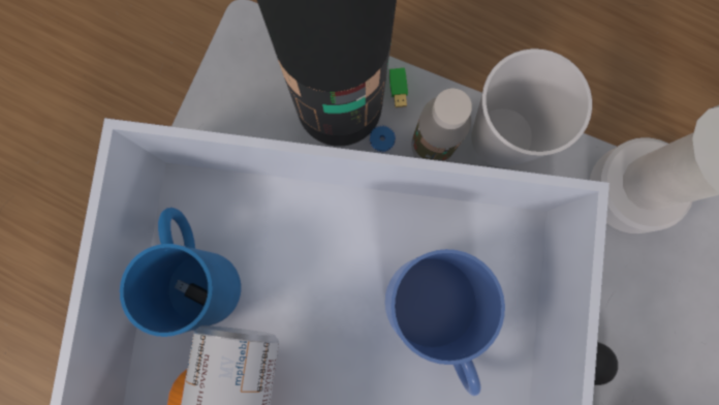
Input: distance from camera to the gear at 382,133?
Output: About 0.542 m from the camera.
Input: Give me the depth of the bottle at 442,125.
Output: Estimated at 0.439 m.
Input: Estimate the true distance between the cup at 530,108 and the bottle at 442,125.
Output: Looks like 0.138 m.
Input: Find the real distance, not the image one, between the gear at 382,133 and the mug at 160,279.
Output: It's about 0.254 m.
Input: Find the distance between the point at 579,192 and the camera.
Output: It's roughly 0.433 m from the lens.
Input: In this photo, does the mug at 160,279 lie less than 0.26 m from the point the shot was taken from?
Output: no
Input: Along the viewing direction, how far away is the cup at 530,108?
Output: I'd say 0.530 m.
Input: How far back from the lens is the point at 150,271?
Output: Maybe 0.463 m.
